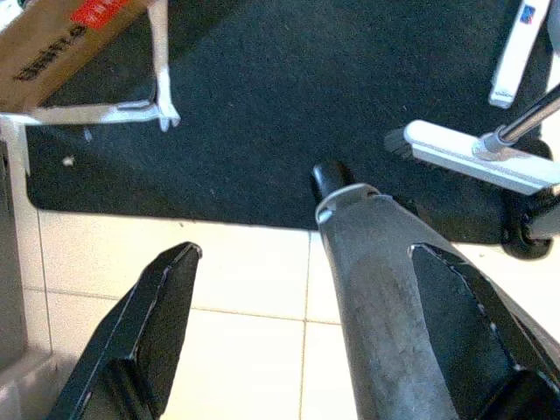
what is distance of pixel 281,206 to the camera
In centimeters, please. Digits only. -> 64.4
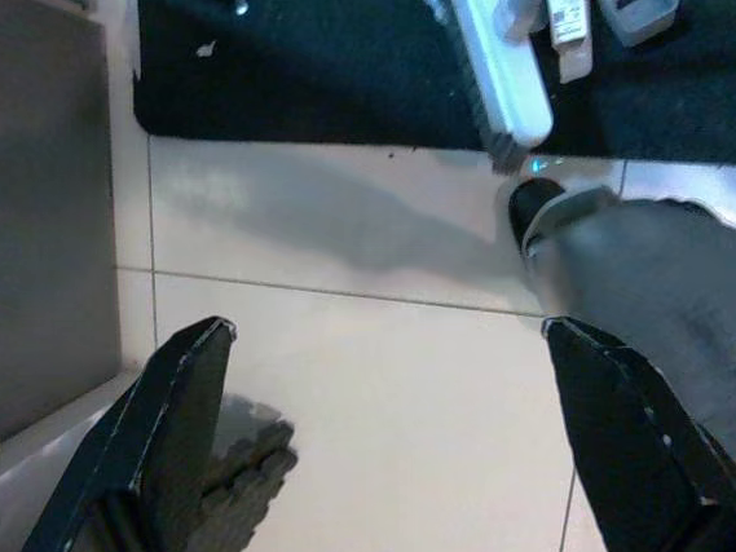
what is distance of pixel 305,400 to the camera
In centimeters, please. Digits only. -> 71.2
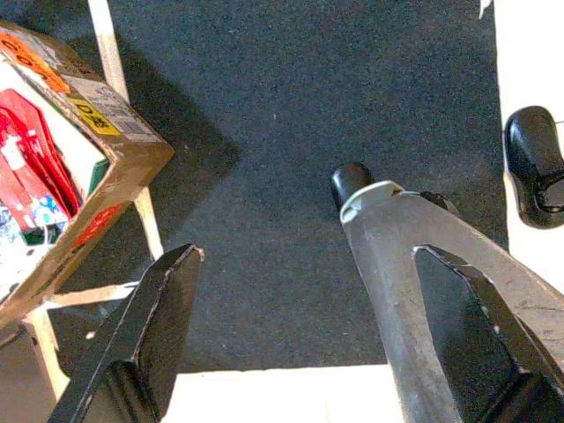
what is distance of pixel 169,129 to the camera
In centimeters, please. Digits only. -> 64.1
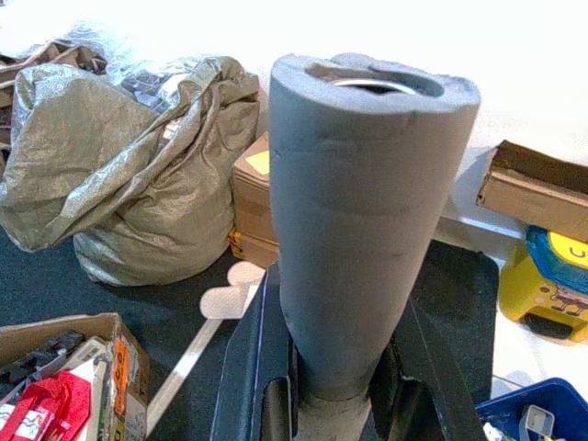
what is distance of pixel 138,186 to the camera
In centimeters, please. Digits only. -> 71.4
